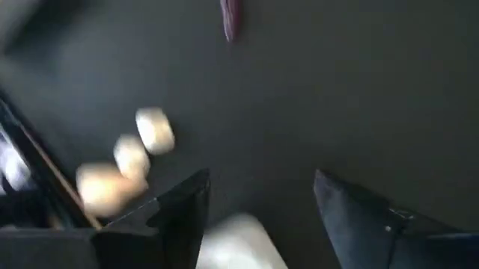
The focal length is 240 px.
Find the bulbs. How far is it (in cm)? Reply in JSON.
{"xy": [155, 128], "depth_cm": 26.7}
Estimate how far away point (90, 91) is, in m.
0.30
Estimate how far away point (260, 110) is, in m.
0.26
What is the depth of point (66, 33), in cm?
30.0
